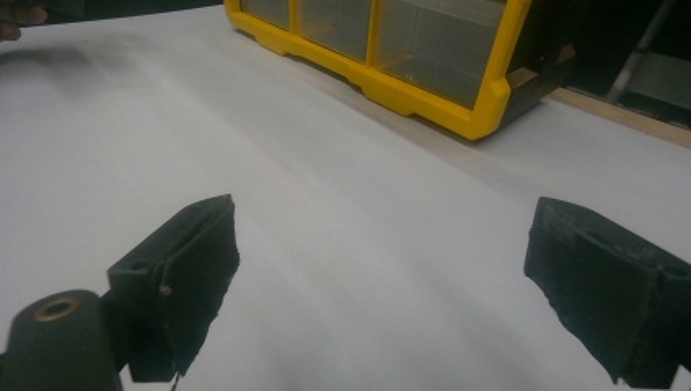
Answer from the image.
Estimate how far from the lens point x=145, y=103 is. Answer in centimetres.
About 31.8 cm.

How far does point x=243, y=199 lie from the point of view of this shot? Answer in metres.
I'd estimate 0.229 m.

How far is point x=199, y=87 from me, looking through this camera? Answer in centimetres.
Approximately 34.7 cm.

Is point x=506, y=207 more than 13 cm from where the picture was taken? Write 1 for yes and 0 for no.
1

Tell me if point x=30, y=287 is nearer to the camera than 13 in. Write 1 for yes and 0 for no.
1

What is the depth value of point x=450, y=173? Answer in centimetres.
26.1 cm.

